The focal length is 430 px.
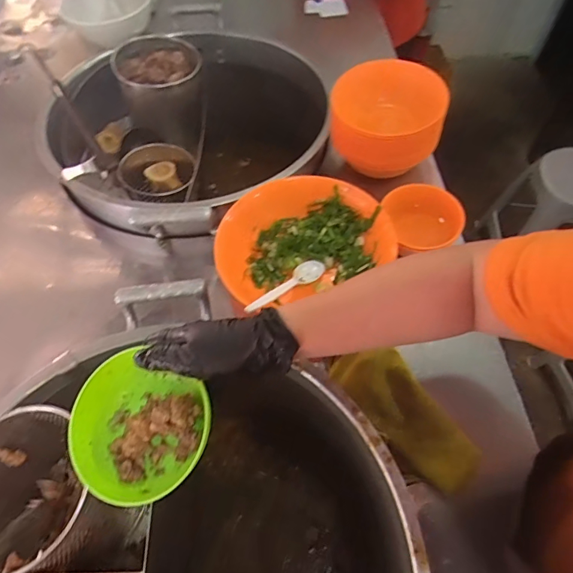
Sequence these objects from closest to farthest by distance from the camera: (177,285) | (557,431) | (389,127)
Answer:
(177,285) → (389,127) → (557,431)

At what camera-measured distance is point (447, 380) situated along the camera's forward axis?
0.506m

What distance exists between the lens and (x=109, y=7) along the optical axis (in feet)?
2.792

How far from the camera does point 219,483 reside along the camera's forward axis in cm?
68.2

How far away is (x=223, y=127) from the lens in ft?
3.305

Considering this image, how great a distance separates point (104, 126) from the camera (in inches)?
33.07

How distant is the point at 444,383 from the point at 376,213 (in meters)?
0.228

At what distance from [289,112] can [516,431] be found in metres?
0.746

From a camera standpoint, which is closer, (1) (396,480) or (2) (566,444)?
(2) (566,444)

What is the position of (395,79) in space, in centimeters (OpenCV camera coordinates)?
(15.5, -29.4, 60.6)

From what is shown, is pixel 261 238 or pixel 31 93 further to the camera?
pixel 31 93

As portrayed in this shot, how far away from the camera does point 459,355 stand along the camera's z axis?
1.649ft

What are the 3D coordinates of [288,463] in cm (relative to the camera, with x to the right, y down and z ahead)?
(0.3, 29.0, 70.0)

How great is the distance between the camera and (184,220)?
53.3cm

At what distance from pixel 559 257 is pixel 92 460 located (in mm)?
423

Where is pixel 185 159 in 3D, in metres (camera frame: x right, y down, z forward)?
(-0.171, -0.215, 0.723)

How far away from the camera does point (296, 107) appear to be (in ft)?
2.999

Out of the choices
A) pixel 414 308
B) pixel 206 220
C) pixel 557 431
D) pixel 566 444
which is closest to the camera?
pixel 566 444

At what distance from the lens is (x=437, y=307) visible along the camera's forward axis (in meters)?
0.374

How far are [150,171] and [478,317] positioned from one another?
54.6 centimetres

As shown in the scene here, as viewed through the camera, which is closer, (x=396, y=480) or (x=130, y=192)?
(x=396, y=480)

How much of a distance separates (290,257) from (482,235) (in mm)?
1579

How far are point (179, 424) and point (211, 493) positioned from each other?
34.5 centimetres
